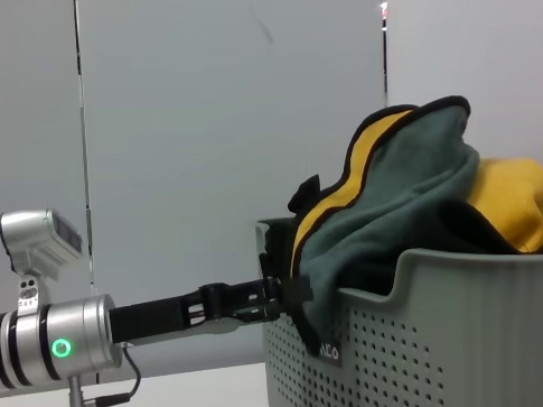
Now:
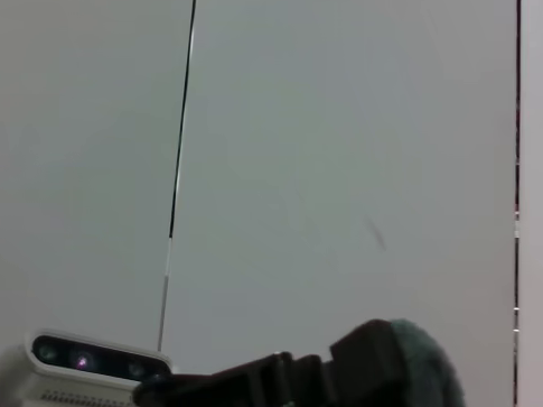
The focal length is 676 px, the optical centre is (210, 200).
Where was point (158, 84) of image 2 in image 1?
out of view
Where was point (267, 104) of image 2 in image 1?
out of view
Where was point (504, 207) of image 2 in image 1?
out of view
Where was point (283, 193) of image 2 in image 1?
[174, 0]
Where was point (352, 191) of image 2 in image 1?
out of view
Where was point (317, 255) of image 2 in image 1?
[210, 54]
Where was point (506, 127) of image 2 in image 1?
out of view
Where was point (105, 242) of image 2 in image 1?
[18, 63]
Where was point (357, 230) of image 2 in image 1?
[243, 27]
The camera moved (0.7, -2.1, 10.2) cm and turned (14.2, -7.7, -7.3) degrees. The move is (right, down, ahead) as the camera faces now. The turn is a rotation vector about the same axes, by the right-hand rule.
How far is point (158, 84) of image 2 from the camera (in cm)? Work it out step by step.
In image 1: out of view, so can't triangulate
Depth ≈ 68.6 cm
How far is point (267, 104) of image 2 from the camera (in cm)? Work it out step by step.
In image 1: out of view, so can't triangulate
Depth ≈ 70.9 cm
